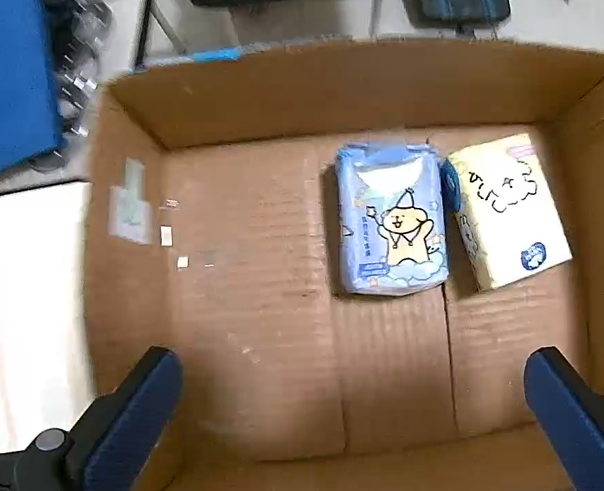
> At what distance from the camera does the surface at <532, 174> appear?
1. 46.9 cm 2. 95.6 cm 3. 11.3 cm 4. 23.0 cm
4. 23.0 cm
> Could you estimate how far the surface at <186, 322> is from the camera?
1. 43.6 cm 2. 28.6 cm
2. 28.6 cm
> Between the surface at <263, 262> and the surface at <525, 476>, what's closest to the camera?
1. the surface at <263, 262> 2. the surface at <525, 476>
2. the surface at <525, 476>
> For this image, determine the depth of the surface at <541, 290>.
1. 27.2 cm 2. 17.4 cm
1. 27.2 cm
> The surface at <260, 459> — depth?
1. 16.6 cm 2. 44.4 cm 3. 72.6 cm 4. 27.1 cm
4. 27.1 cm
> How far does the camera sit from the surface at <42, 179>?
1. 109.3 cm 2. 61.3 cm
2. 61.3 cm
